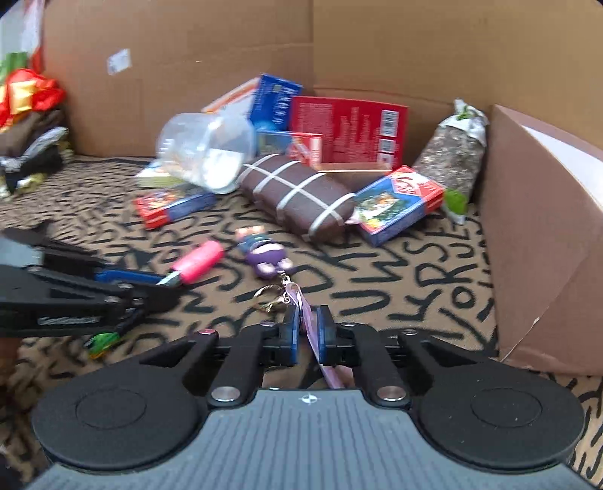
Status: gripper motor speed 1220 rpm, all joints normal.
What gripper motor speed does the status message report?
1220 rpm

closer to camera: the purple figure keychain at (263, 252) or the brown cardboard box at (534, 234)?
The brown cardboard box is nearer the lens.

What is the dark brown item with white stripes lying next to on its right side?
It is next to a small blue and red box with a colorful picture.

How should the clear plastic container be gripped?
Gently, so it isn't crushed.

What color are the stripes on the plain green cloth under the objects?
It's not plain green; it's tan with black squiggles.

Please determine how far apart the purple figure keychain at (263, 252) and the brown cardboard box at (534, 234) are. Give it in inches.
7.5 inches or so.

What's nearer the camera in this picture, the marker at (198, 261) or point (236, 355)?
Pretty sure it's point (236, 355).

